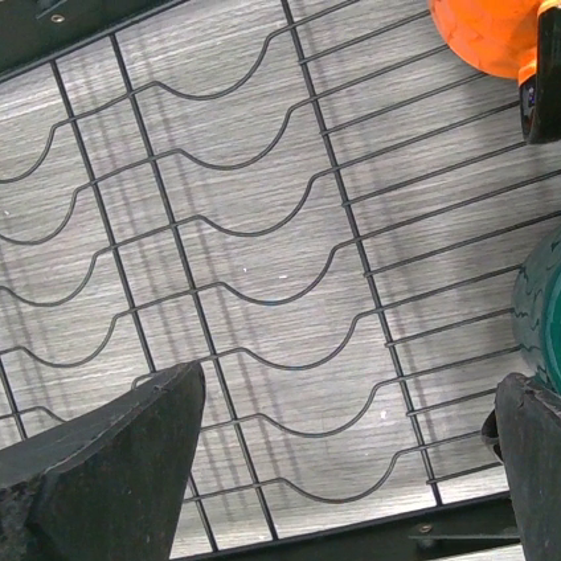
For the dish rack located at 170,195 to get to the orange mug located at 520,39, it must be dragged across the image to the right.
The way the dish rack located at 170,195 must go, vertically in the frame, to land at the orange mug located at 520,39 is up.
